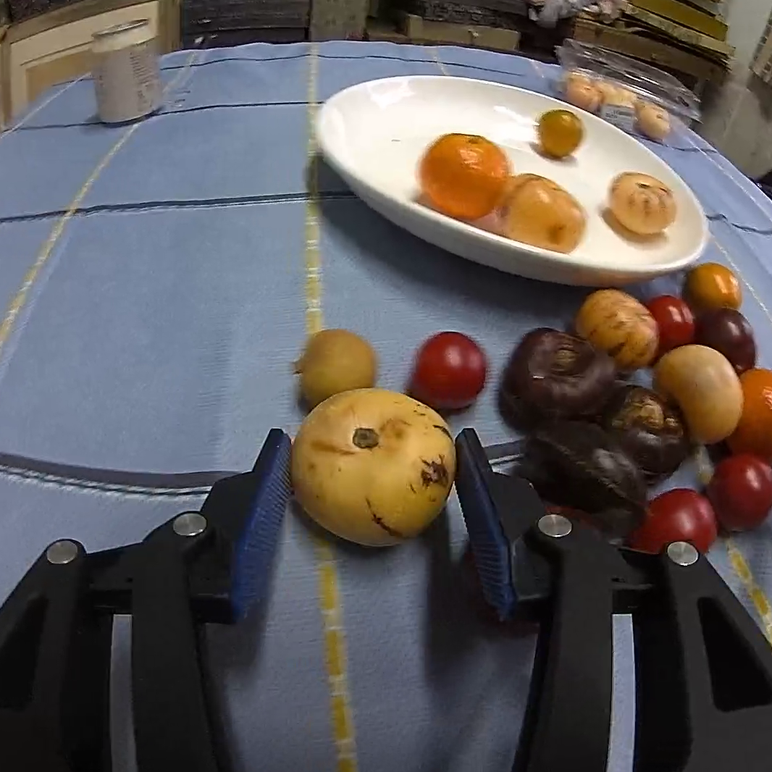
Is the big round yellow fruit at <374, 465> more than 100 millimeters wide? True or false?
false
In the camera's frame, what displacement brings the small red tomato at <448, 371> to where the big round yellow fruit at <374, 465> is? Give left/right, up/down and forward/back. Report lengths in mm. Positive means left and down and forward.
[25, 19, -42]
